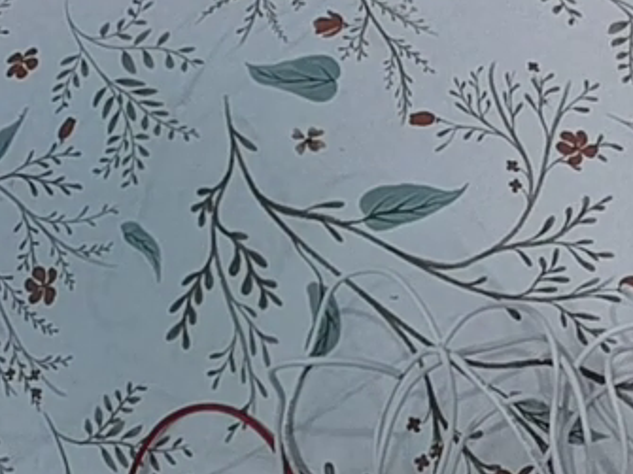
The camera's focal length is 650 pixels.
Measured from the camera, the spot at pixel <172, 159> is 0.215 m away.
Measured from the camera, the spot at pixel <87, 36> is 0.245 m away.
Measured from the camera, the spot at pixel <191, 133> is 0.218 m away.
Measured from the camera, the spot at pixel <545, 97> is 0.203 m away.
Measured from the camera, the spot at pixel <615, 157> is 0.192 m away.
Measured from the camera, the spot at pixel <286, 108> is 0.215 m away.
